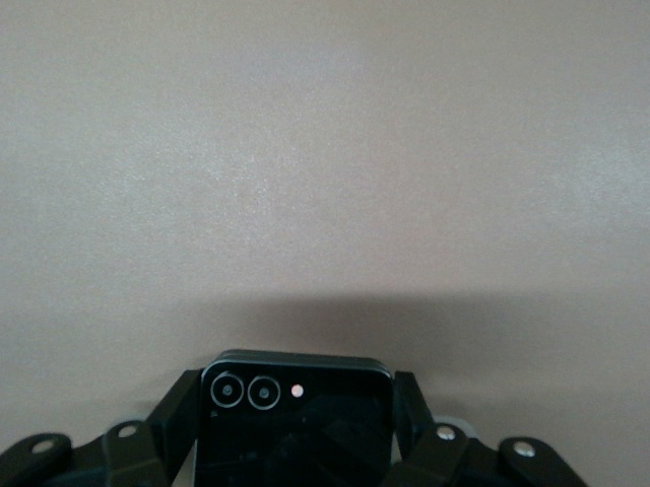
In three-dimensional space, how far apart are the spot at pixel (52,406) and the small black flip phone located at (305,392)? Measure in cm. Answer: About 10.0 cm apart.
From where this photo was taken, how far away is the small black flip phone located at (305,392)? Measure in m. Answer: Roughly 0.140 m from the viewpoint.
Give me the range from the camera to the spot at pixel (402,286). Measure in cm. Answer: Its depth is about 15.8 cm.
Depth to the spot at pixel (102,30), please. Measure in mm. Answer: I'd say 156 mm.
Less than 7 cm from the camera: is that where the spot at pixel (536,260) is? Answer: No.
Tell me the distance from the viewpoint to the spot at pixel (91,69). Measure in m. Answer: About 0.156 m.
